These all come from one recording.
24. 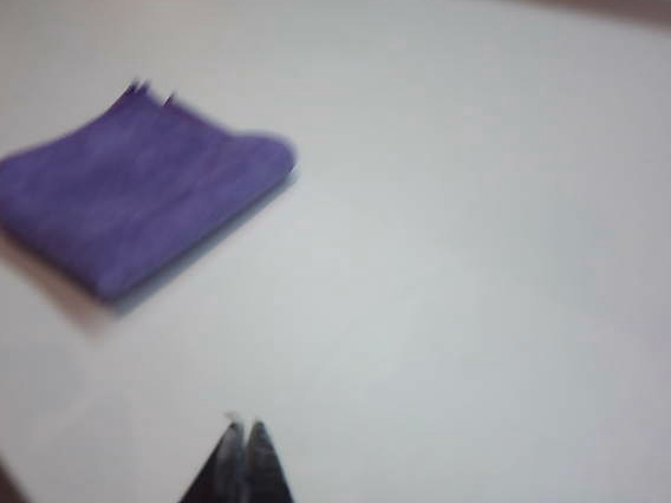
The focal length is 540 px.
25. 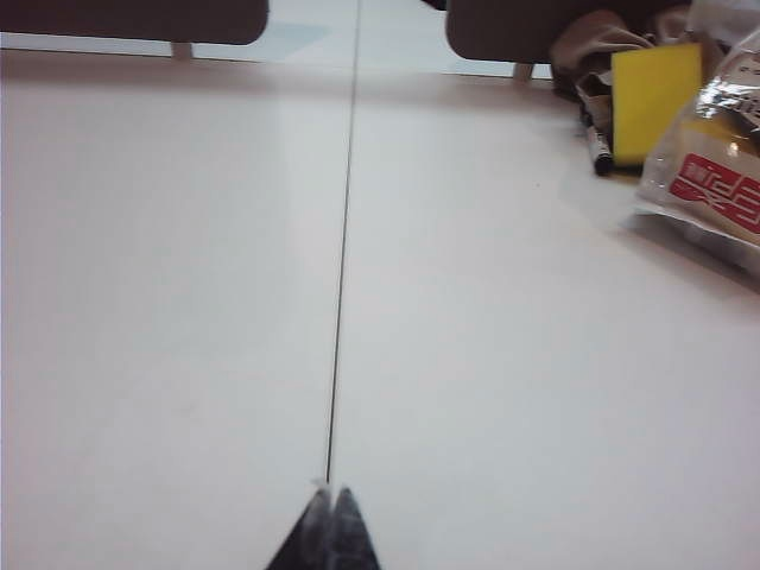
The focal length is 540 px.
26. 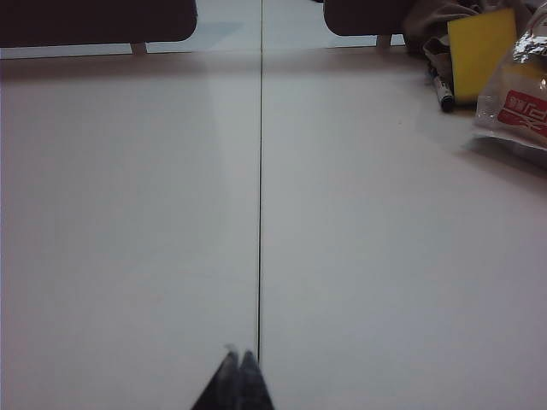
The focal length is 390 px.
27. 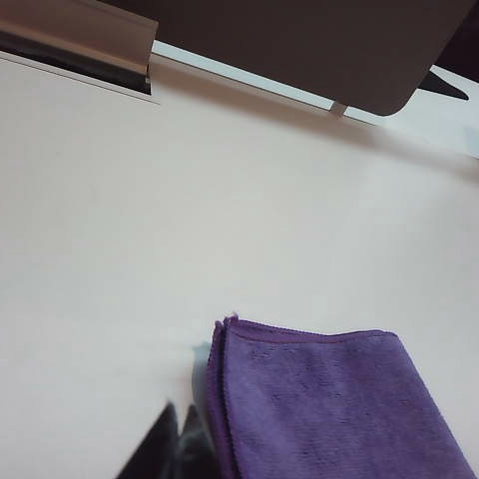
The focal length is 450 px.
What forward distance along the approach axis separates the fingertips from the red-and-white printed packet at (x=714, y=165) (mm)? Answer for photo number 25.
278
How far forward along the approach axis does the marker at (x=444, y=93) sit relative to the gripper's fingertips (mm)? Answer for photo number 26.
400
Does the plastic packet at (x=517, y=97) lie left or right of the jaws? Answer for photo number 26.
right
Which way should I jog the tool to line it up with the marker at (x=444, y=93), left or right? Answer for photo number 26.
right
